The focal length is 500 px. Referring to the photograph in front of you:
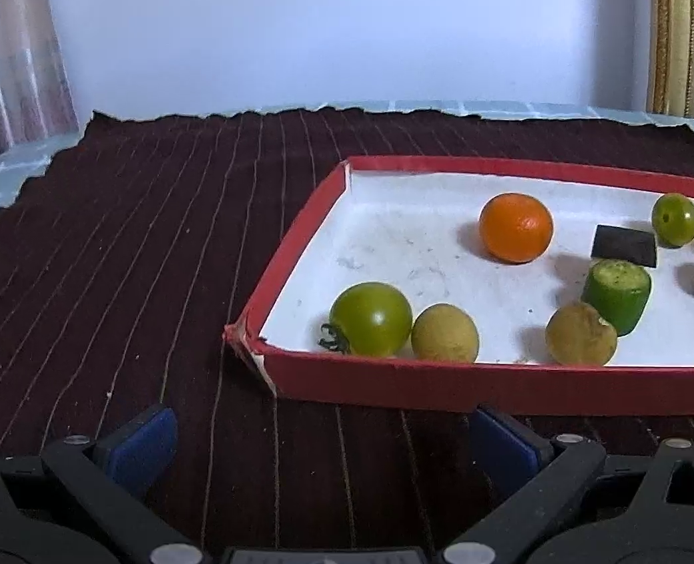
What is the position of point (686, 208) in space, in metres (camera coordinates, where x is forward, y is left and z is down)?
(0.258, -0.214, -0.046)

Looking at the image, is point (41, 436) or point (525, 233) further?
point (525, 233)

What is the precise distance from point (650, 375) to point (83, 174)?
0.533 m

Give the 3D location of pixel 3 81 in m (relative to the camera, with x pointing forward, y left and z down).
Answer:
(0.860, 0.764, -0.456)

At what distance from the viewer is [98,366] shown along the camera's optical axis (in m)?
0.219

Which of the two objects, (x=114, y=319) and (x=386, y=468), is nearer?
(x=386, y=468)

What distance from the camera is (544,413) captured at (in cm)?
17.5

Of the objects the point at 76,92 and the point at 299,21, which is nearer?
the point at 299,21

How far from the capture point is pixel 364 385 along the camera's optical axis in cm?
17.9

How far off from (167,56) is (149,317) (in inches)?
34.20

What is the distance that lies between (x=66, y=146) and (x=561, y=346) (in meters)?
0.678

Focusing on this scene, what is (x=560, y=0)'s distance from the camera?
27.64 inches

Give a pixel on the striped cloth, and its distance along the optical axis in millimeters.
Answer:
(96, 260), 311 millimeters

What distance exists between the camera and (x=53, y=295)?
10.91 inches

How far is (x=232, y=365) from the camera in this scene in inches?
8.57

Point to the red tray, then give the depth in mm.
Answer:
[563,390], 163 mm

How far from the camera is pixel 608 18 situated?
2.268 ft

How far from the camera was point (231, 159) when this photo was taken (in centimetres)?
46.1

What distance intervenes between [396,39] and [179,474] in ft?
2.742
